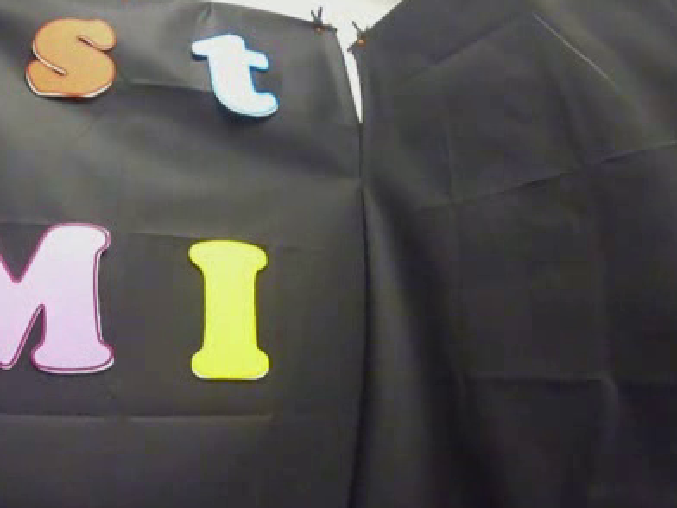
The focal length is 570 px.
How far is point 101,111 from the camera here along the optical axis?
42.54 inches

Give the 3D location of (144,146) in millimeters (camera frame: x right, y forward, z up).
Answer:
(-378, 1098, 262)

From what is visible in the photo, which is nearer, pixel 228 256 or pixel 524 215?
pixel 524 215

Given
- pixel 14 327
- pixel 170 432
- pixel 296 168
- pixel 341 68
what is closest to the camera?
pixel 14 327

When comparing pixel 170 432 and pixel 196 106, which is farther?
pixel 196 106

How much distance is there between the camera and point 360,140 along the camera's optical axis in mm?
1406

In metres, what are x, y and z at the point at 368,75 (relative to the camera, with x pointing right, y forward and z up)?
(0.116, 1.427, 0.528)

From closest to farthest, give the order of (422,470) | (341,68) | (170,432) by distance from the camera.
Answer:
(170,432), (422,470), (341,68)

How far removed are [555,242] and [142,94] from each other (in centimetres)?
88.4

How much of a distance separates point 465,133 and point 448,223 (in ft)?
0.703

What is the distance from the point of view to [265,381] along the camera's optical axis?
1.051 meters

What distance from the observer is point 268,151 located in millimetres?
1251

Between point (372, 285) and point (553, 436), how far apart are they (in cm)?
55.7

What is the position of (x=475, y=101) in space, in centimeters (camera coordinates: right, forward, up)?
(30.8, 111.7, 35.8)

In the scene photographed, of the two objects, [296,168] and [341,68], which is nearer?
[296,168]

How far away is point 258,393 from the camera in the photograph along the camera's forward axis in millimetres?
1035

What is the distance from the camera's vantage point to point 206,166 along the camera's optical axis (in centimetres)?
115.3

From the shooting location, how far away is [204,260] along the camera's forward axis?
1070mm

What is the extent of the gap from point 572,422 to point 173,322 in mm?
723

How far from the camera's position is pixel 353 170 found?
4.432ft

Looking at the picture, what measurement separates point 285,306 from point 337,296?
12.9 cm

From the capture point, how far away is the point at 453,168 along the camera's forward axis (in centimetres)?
114.4

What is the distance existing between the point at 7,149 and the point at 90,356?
0.499 metres
